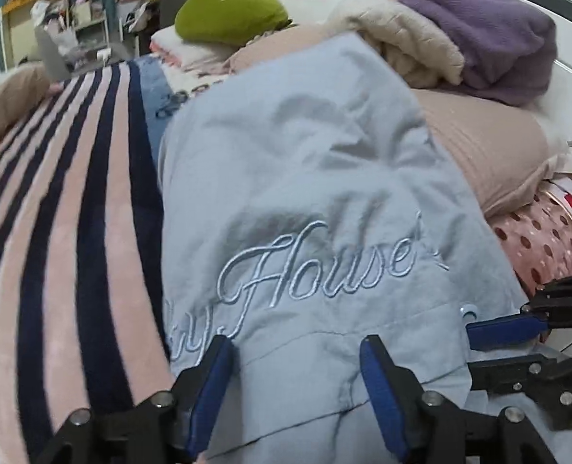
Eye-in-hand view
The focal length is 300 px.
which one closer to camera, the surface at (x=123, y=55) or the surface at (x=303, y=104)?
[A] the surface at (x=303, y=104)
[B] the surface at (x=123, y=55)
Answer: [A]
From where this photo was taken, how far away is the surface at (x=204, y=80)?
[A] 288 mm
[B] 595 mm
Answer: [B]
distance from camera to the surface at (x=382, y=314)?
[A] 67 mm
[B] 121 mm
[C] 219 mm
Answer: [B]
